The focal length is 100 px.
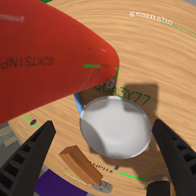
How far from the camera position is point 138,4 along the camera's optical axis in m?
0.076

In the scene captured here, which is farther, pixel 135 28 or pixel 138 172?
pixel 138 172

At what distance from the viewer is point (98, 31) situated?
0.107 meters

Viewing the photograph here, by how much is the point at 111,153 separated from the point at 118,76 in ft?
0.348

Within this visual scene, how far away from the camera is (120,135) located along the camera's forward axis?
0.128 m

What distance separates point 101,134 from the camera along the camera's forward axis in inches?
5.45

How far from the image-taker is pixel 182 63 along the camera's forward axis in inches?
3.06

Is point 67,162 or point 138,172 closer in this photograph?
point 138,172

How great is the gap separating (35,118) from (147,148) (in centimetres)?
26.1

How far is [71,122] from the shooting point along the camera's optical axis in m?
0.166

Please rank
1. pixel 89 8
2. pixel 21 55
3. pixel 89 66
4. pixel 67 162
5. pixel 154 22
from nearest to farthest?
1. pixel 21 55
2. pixel 89 66
3. pixel 154 22
4. pixel 89 8
5. pixel 67 162

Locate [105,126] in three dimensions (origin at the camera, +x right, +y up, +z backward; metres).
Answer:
(0.011, -0.040, -0.134)

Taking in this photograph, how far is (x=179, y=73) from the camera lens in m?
0.082

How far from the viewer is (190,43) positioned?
6.5 cm

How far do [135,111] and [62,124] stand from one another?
13.6 centimetres

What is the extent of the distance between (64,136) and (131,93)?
0.156 m

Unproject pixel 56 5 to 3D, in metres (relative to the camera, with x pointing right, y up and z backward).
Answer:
(-0.083, 0.177, -0.118)
